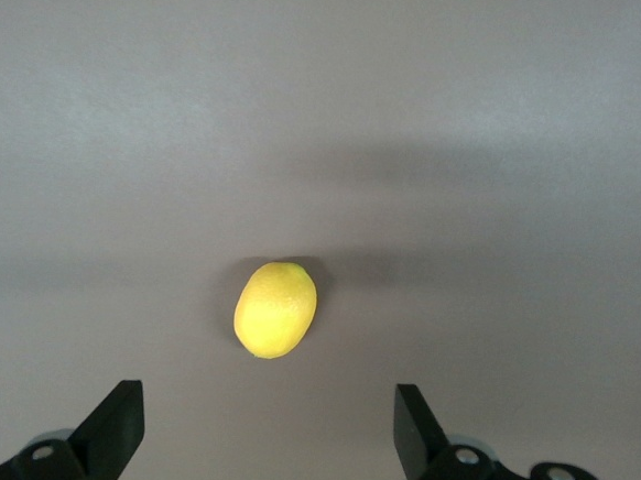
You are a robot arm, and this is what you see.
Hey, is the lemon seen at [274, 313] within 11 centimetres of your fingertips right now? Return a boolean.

false

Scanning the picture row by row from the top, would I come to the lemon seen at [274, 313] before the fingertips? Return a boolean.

true

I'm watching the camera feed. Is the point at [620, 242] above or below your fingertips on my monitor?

above

